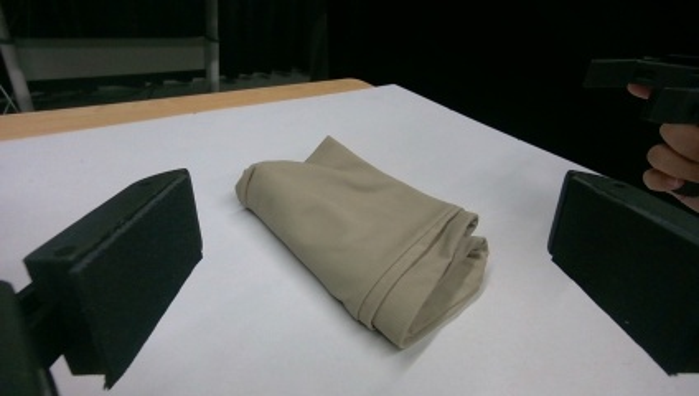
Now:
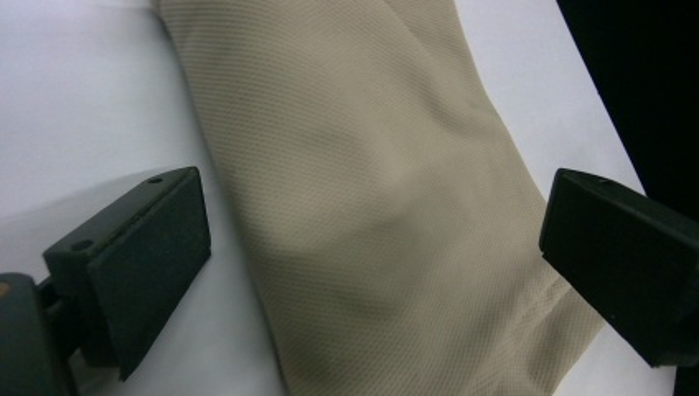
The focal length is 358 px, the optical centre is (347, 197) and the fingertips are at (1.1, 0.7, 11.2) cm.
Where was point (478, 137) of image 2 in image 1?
[385, 189]
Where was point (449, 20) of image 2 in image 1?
[353, 158]
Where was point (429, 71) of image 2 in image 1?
[346, 177]
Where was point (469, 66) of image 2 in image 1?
[371, 168]
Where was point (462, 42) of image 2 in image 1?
[364, 162]
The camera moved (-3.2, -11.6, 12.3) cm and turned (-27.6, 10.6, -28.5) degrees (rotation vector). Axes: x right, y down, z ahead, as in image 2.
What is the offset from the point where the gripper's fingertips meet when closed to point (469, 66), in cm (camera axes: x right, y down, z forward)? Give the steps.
Match in image 1: (371, 168)
Lens distortion: small
With the camera's turn undone = (371, 168) rotated by (27.6, -10.6, 28.5) degrees = (365, -20)
Shift in x = 365 - 469 = -104 px
Pixels from centre = 365 - 347 = 18 px
Depth = (focal length * move right - pixels from centre * move ahead) / shift = (358 * (-3.2) - 18 * 12.3) / (-104) = (-1145.6 - 221.4) / (-104) = -1367 / (-104) = 13.1 cm
Right of the camera = (x - centre x) * depth / focal length = (469 - 347) * 13.1 / 358 = 4.5 cm
Down from the camera = (y - centre y) * depth / focal length = (66 - 197) * 13.1 / 358 = -4.8 cm
Offset = (right, down, depth) - fingertips = (4.5, -4.8, 13.1) - (1.1, 0.7, 11.2) = (3.4, -5.5, 1.9) cm
Is that point where the fingertips would close? no
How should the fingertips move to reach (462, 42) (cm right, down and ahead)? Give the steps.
Match in image 1: (364, 162)
Lens distortion: small
With the camera's turn undone = (364, 162) rotated by (27.6, -10.6, 28.5) degrees = (362, -32)
Shift in x = 362 - 462 = -100 px
Pixels from centre = 362 - 347 = 15 px
Depth = (focal length * move right - pixels from centre * move ahead) / shift = (358 * (-3.2) - 15 * 12.3) / (-100) = (-1145.6 - 184.5) / (-100) = -1330.1 / (-100) = 13.3 cm
Right of the camera = (x - centre x) * depth / focal length = (462 - 347) * 13.3 / 358 = 4.3 cm
Down from the camera = (y - centre y) * depth / focal length = (42 - 197) * 13.3 / 358 = -5.8 cm
Offset = (right, down, depth) - fingertips = (4.3, -5.8, 13.3) - (1.1, 0.7, 11.2) = (3.2, -6.5, 2.1) cm
Is that point where the fingertips would close? no
